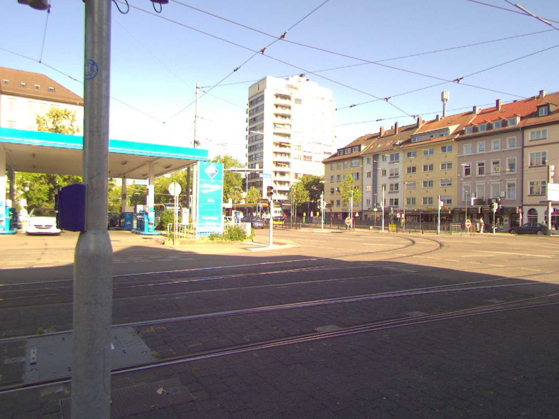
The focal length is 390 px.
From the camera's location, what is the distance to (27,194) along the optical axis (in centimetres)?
4697

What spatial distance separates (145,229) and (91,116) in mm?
24426

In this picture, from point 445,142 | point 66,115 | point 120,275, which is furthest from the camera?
point 445,142

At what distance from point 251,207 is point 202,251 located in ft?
144

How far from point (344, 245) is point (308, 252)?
4.12 meters

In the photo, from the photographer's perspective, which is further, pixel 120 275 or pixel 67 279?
pixel 120 275

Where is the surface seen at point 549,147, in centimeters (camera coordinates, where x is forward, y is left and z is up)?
(5346, -3585, 793)

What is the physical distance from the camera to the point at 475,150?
62085 mm

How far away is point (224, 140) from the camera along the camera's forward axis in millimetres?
32011

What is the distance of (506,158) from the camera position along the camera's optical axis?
58216mm

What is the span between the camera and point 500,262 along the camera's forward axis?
39.2 ft

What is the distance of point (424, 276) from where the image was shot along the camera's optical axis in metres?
8.82

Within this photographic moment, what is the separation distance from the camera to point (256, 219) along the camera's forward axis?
4650 cm

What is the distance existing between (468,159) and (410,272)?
6050cm

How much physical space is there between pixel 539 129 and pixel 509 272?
55.2 m

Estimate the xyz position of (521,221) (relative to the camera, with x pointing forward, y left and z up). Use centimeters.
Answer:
(5622, -3397, -157)

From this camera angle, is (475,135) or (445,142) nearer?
(475,135)

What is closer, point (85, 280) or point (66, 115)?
point (85, 280)

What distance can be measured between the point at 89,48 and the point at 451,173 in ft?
231

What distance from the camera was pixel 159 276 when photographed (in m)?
8.07

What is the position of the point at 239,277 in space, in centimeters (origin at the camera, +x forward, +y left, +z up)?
(814, 86, -138)

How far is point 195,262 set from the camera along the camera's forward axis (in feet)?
34.5

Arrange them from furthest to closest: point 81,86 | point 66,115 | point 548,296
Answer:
point 66,115
point 548,296
point 81,86
